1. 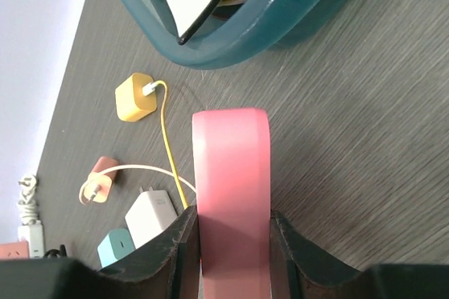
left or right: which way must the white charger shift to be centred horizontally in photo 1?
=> Right
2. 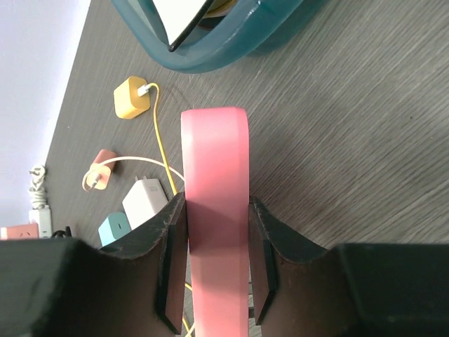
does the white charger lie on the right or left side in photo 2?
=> Left
